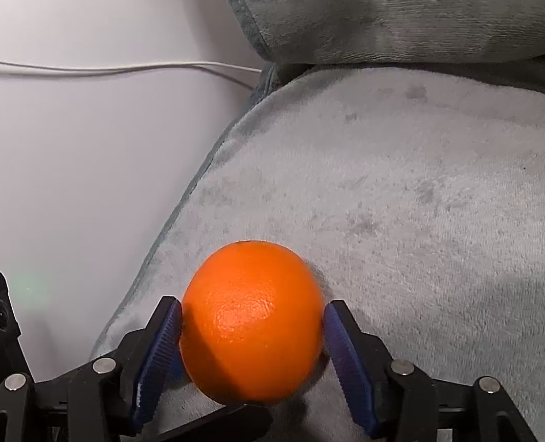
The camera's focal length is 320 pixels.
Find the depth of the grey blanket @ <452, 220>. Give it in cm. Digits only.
12.4

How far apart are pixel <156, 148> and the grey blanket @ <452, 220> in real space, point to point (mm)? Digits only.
216

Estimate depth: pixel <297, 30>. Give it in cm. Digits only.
18.0

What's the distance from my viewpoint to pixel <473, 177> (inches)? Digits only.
4.9

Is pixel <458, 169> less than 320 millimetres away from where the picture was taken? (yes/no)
yes

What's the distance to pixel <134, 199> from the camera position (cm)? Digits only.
24.1

